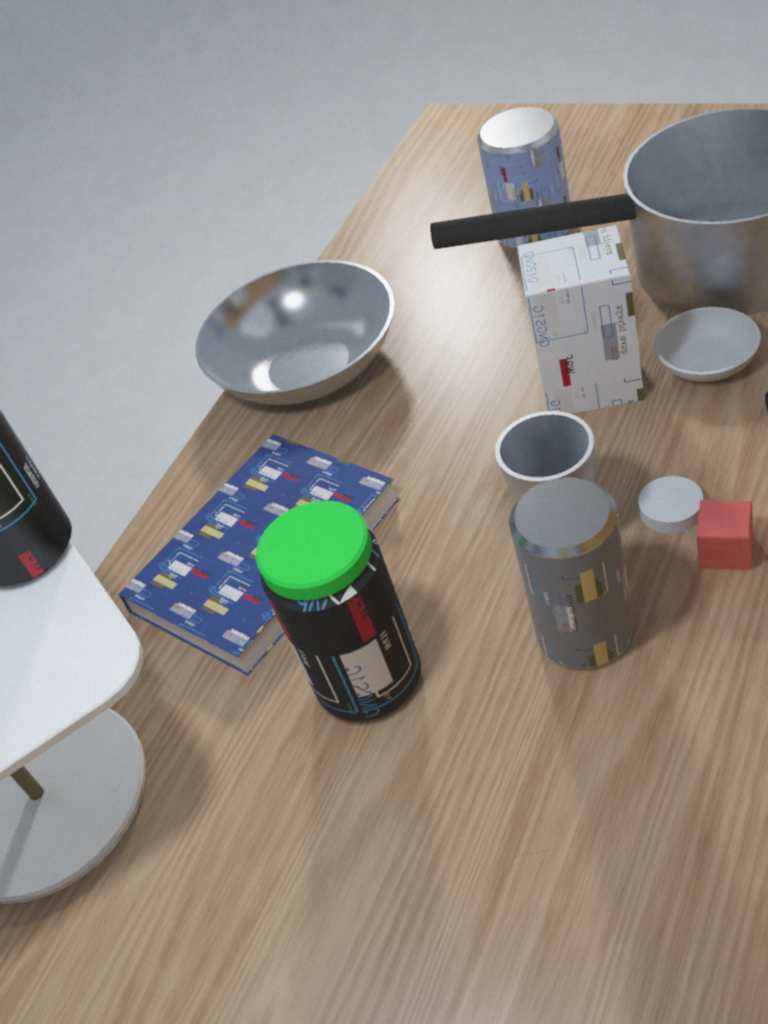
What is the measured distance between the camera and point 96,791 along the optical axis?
0.810 metres

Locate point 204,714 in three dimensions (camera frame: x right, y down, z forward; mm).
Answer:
(-127, 143, 843)

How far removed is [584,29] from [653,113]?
192.9 cm

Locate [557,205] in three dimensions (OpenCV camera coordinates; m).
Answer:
(0.142, -0.251, 0.978)

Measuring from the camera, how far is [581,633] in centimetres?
76.0

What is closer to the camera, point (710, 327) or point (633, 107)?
point (710, 327)

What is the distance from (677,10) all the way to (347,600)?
2.670 meters

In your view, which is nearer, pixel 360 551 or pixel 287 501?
pixel 360 551

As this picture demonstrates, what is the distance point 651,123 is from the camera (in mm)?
1225

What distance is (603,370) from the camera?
929 millimetres

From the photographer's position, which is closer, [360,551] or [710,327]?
[360,551]

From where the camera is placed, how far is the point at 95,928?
74.8 centimetres

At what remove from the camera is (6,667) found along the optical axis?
69.2cm

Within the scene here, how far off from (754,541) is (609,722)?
176 mm

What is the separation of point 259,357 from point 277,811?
0.472 meters

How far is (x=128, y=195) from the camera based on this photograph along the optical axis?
2.960 metres

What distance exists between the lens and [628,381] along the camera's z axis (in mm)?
937
